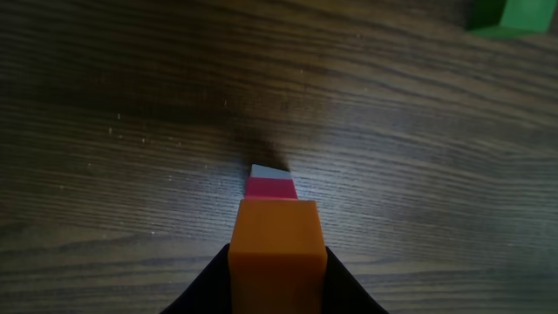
range to the spot at (187, 241) - 195 millimetres
range to the white cube at (272, 172) - 184 millimetres
range to the orange cube at (277, 249) - 79 millimetres
range to the spot at (135, 266) - 198 millimetres
range to the spot at (323, 109) - 177 millimetres
range to the spot at (277, 219) - 91 millimetres
measured depth of the spot at (72, 27) - 157 millimetres
deeper object, the spot at (24, 167) vs the spot at (416, 290) - the spot at (416, 290)
